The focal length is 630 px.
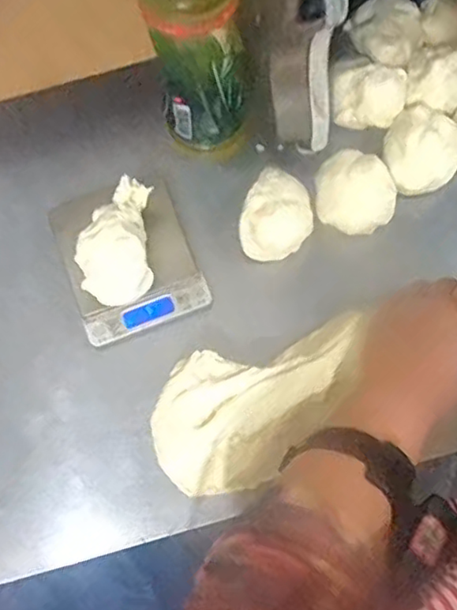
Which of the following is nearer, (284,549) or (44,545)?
(284,549)

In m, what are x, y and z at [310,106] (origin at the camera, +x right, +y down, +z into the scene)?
(0.065, -0.154, 0.502)

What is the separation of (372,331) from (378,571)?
190mm

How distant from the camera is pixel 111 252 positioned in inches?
19.23

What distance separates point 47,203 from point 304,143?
0.229 meters

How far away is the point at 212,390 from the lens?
469 mm

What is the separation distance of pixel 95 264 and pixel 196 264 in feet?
0.276

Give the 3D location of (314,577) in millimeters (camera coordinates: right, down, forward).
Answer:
(42, 134, 300)

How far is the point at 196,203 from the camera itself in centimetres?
55.3

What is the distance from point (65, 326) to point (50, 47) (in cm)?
22.6

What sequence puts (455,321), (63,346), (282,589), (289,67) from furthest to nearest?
(63,346)
(289,67)
(455,321)
(282,589)

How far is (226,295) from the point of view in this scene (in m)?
0.537

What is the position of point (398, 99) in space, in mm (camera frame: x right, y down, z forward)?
(148, -177, 552)

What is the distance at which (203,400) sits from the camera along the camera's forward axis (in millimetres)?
467

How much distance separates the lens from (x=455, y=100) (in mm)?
543

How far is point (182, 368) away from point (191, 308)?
58 mm

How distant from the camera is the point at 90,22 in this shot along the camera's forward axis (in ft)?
1.772

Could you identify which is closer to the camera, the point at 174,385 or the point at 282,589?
the point at 282,589

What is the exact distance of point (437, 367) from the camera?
1.339ft

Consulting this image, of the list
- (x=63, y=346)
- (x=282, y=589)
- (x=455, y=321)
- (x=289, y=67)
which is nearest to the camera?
(x=282, y=589)

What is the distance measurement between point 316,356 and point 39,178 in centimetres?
29.9

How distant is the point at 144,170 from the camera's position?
57.0cm

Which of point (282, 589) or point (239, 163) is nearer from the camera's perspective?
point (282, 589)
